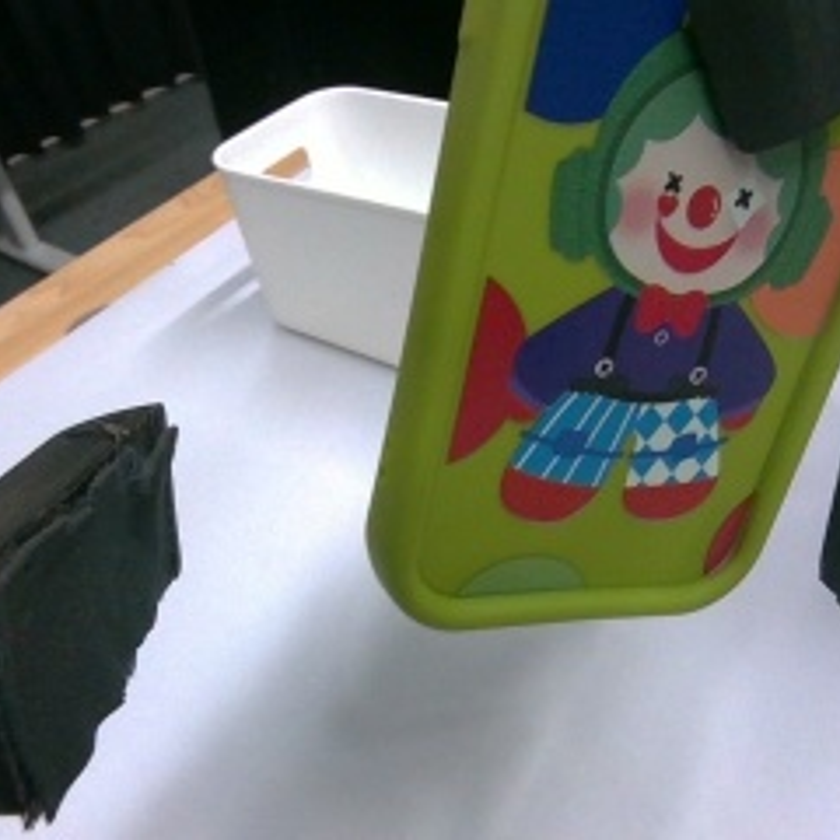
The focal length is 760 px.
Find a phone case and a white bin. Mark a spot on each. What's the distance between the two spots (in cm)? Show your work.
Phone case: at (649, 264), depth ≈ 11.0 cm
White bin: at (330, 166), depth ≈ 40.9 cm
Gap in the image plane ≈ 14.2 cm
Depth gap = 40.9 − 11.0 = 29.9 cm
Total distance = √(gap in the image plane² + depth gap²) = √(14.2² + 29.9²) = 33.1 cm
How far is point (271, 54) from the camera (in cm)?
133.1
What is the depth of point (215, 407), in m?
0.362
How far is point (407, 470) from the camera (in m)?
0.112
